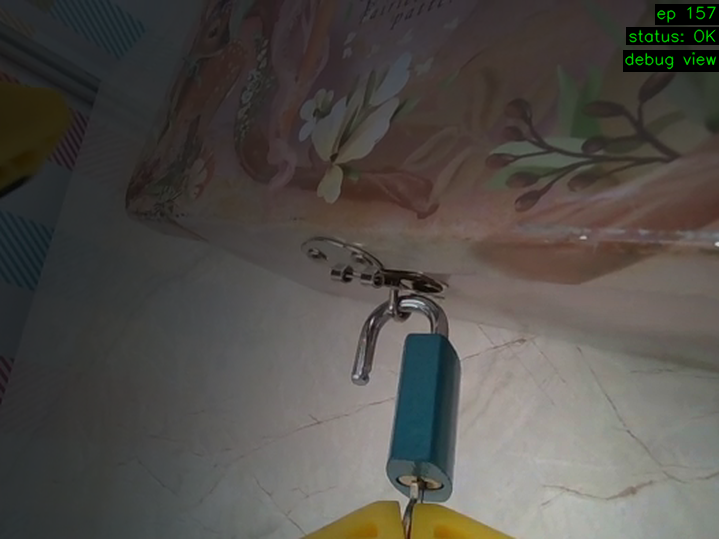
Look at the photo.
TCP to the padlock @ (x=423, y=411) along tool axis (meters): 0.009
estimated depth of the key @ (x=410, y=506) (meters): 0.088
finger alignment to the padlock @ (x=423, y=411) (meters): right 0.002 / up 0.020
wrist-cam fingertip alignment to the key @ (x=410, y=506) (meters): right 0.000 / up 0.008
